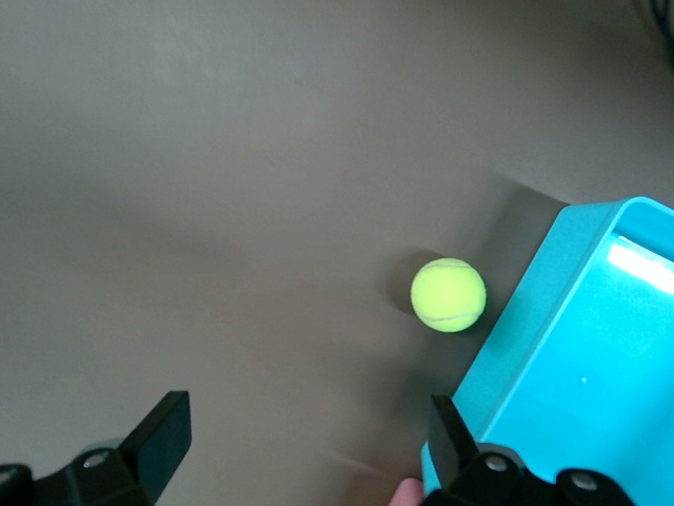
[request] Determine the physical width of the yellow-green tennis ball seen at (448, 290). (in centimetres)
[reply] ~6.4 cm
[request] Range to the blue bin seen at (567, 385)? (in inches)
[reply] ~16.6 in
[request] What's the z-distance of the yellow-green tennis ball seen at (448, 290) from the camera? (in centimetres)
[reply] ~34.2 cm
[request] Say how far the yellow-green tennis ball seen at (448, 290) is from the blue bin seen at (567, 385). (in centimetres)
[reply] ~19.6 cm
